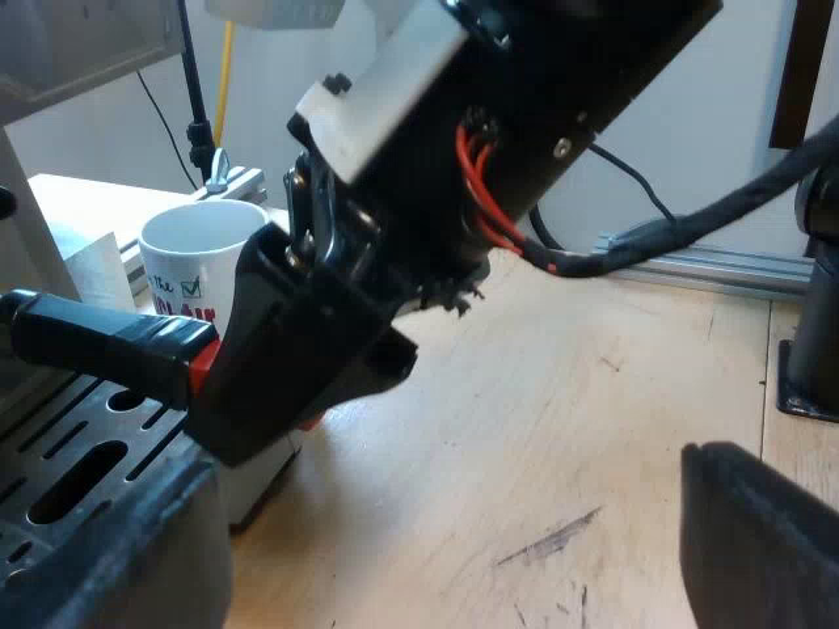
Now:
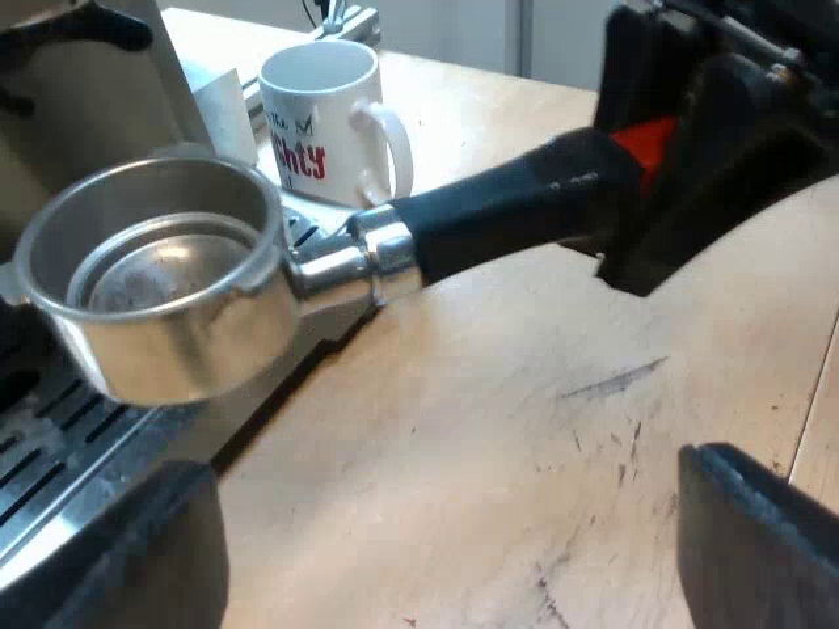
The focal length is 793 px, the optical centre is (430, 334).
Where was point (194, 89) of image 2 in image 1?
[66, 254]
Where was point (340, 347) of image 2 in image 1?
[243, 528]
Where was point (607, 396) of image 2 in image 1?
[546, 558]
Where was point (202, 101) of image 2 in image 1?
[75, 266]
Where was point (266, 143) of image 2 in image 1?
[148, 306]
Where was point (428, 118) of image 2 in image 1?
hidden
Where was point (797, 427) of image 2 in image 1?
hidden
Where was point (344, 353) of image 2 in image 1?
[248, 534]
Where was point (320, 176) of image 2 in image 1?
hidden
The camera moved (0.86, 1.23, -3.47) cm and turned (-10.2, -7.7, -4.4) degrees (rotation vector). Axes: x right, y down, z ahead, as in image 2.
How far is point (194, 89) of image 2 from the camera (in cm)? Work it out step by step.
In image 1: (66, 254)
Lens distortion: small
With the camera's turn undone = (66, 254) rotated by (10.2, 7.7, 4.4) degrees = (190, 91)
Shift in x = 190 - 194 = -4 px, too small to triangulate
Estimated depth ≈ 53.5 cm
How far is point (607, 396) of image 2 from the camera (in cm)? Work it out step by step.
In image 1: (546, 558)
Lens distortion: small
With the camera's turn undone = (546, 558) rotated by (10.2, 7.7, 4.4) degrees = (640, 427)
Shift in x = 640 - 607 = 33 px
Pixels from centre = 640 - 430 = 210 px
Depth = (focal length · move right - pixels from centre · move ahead) / shift = (793 · 0.86 - 210 · (-3.47)) / 33 = (681.98 - (-728.7)) / 33 = 1410.68 / 33 = 42.7 cm
